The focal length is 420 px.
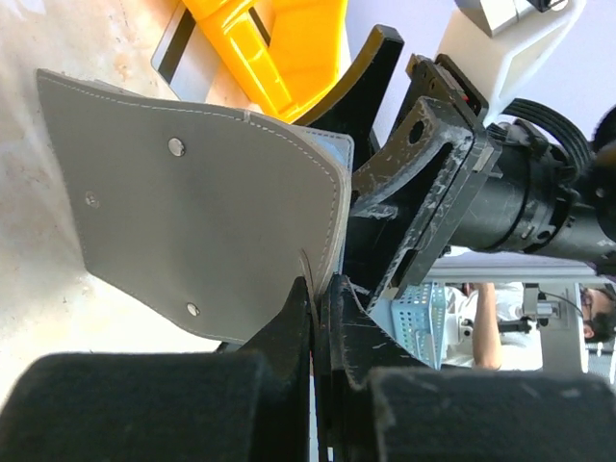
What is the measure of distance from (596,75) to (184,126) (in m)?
0.723

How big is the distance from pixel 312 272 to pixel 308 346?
42 millimetres

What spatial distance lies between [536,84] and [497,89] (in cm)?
62.6

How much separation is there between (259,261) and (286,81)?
27.5 cm

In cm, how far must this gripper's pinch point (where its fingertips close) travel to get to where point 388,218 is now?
3.8

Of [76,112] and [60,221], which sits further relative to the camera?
[60,221]

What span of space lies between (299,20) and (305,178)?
348 millimetres

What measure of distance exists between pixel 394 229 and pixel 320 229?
49mm

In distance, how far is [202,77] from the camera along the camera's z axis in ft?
1.057

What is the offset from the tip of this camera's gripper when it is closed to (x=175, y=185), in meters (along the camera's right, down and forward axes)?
(-0.056, -0.037, 0.010)

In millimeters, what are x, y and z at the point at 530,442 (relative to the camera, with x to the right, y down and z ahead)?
(16, 16, 30)

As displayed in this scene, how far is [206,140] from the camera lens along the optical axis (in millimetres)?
143

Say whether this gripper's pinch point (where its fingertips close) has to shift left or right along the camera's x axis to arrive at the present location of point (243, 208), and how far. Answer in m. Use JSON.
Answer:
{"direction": "left", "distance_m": 0.029}

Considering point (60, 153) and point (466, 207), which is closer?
point (466, 207)

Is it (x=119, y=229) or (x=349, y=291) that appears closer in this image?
(x=349, y=291)

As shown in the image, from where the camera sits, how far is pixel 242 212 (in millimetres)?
148

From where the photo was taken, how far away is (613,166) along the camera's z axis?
164mm

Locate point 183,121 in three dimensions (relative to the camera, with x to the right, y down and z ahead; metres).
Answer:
(-0.043, -0.037, 0.144)

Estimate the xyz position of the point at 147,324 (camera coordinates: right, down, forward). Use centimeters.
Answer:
(-10.0, 5.8, 26.2)

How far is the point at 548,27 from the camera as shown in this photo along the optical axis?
0.134 metres

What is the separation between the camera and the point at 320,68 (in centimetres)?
38.1

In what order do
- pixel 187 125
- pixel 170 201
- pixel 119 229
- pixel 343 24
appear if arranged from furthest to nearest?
pixel 343 24, pixel 119 229, pixel 170 201, pixel 187 125

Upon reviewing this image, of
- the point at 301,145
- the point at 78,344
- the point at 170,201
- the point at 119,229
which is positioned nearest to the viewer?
the point at 301,145

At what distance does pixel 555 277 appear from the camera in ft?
2.583

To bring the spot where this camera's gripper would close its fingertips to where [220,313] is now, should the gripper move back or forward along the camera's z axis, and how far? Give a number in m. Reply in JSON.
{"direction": "forward", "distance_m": 0.027}

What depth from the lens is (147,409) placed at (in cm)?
3.2

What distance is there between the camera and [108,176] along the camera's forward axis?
18.0cm
